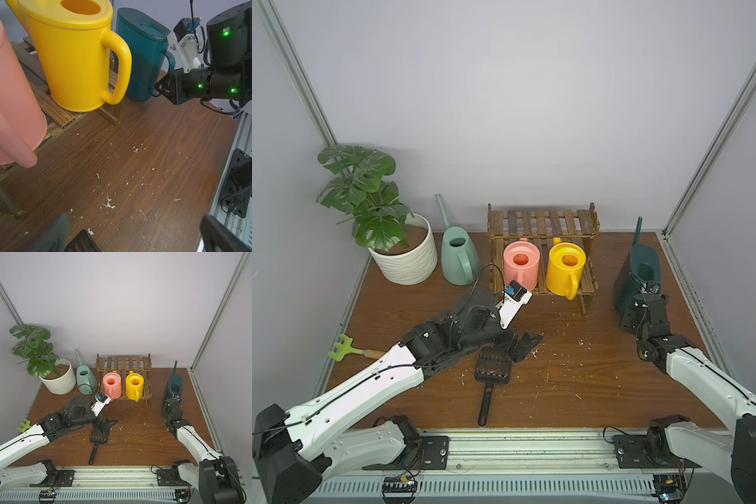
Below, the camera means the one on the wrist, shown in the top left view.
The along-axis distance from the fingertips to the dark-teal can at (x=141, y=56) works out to 35.8 cm.
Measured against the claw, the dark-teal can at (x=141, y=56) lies right.
